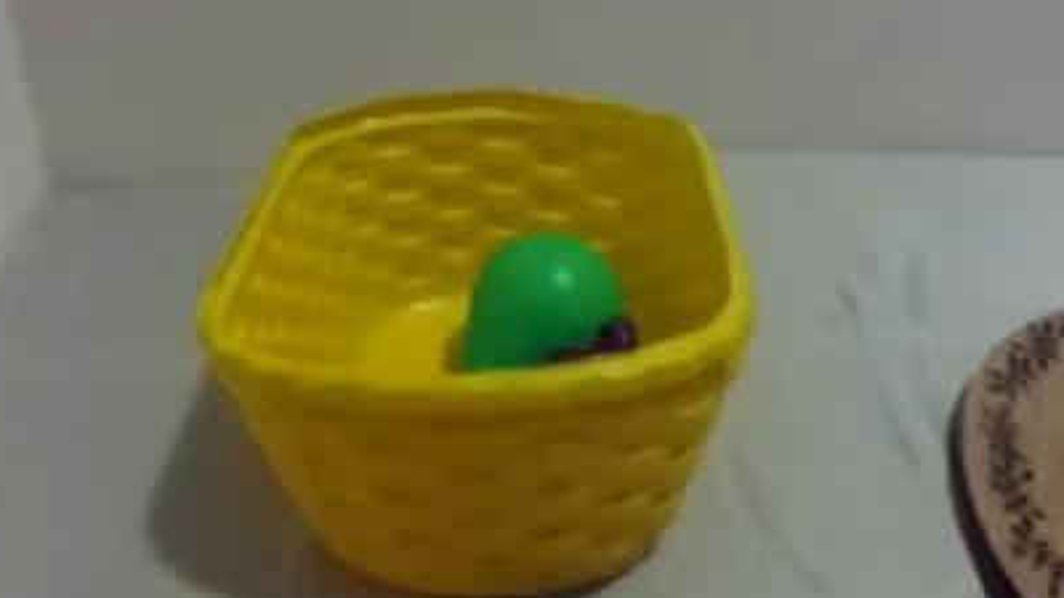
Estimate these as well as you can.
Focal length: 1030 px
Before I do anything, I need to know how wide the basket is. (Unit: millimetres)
172 mm
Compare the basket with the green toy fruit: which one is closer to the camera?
The basket
